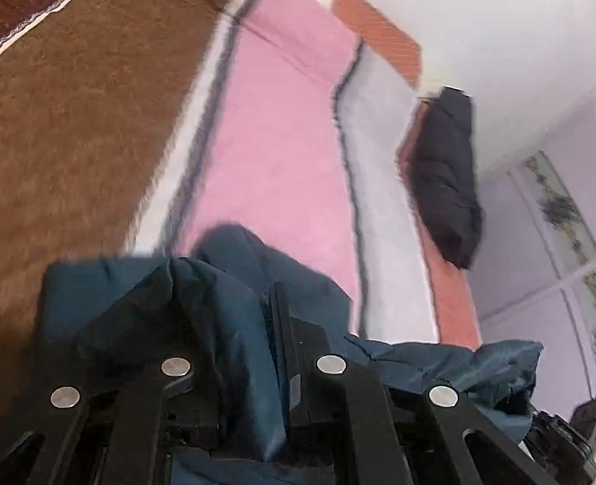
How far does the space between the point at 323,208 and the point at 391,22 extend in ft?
3.61

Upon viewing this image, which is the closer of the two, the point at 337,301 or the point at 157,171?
the point at 157,171

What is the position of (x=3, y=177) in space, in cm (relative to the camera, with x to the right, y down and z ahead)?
(-28.5, -5.7, 26.4)

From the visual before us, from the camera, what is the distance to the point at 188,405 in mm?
73

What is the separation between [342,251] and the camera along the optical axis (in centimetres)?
65.8

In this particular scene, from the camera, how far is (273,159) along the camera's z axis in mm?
629

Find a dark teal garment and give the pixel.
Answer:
(221, 299)

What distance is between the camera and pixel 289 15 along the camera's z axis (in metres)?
0.89

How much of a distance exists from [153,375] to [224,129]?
539mm

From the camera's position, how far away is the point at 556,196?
1.64 metres

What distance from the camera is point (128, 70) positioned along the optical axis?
458 mm

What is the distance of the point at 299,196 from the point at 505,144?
179.9 cm

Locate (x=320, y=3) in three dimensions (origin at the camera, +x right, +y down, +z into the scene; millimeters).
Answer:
(95, -756, 981)

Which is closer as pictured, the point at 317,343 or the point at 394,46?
the point at 317,343

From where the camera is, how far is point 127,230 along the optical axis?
36.1 cm

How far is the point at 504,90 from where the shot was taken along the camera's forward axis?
156.2cm

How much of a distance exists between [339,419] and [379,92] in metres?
1.22

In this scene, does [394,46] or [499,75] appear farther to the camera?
[499,75]
